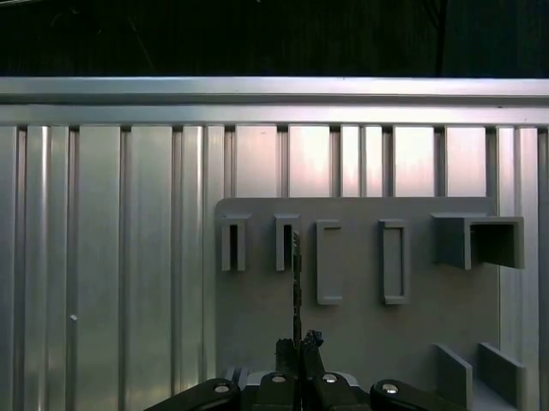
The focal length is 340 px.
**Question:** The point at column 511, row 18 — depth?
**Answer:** Around 108.7 centimetres.

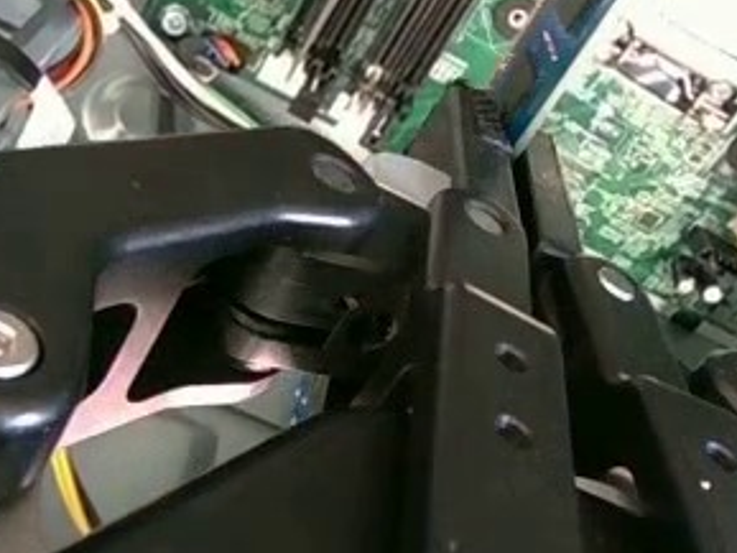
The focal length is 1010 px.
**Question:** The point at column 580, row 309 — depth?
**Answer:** Around 12.1 centimetres.

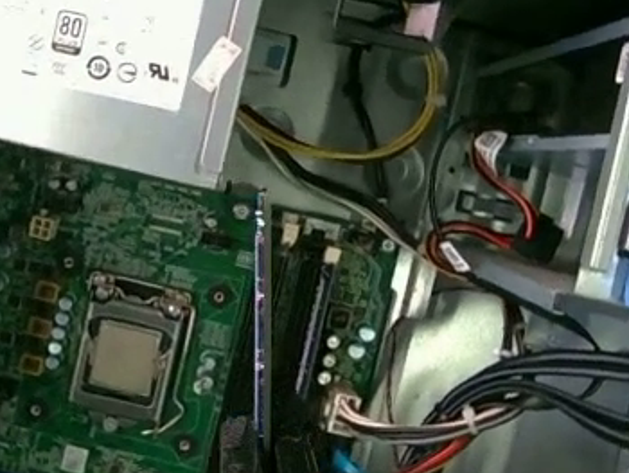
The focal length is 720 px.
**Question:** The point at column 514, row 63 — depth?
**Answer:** Around 30.7 centimetres.

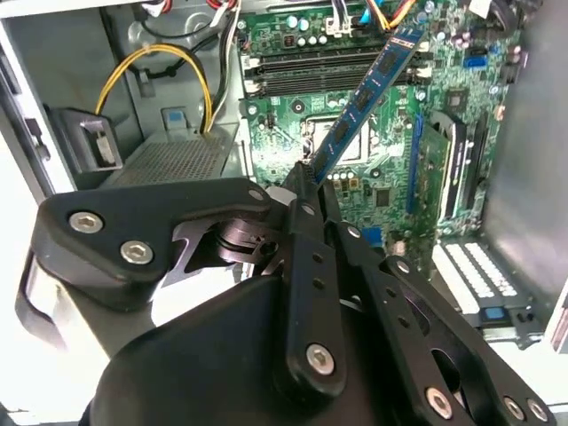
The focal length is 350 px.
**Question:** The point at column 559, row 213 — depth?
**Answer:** Around 28.0 centimetres.

